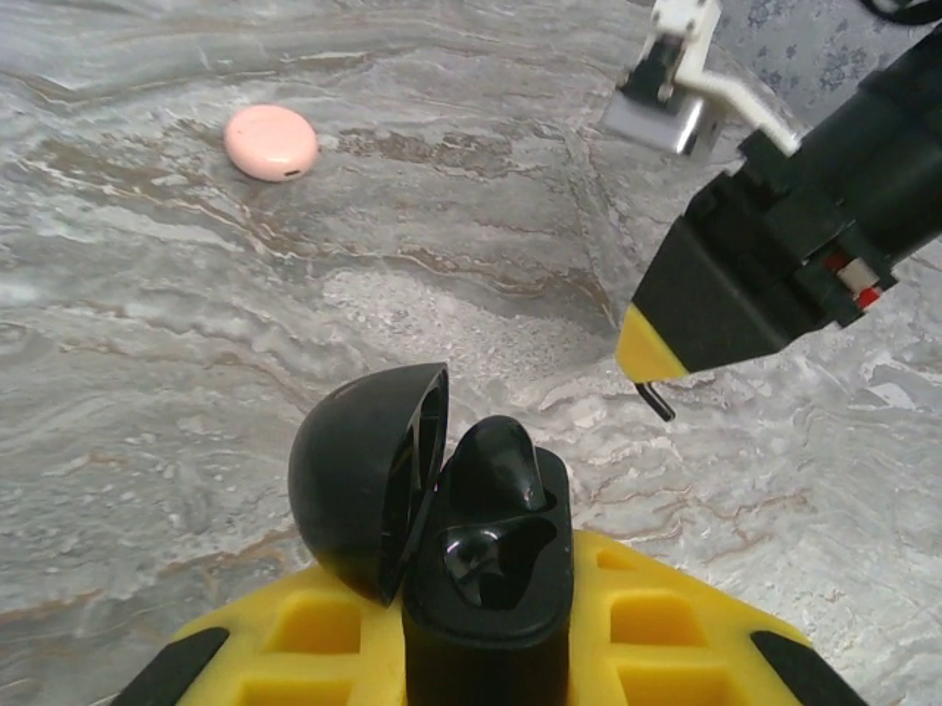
Ignoring how they appear in the image, which is smaller: the small pink disc or the lid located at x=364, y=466?
Answer:
lid
Assuming the camera doesn't move, which way should the small pink disc be pushed sideways so it sits in the horizontal centre of the image?
Answer:
right
which direction in depth does the small pink disc travel to get to the lid: farther from the camera or closer to it?
Answer:
closer
In screen terms, is the small pink disc up or down from the lid?
Answer:
up
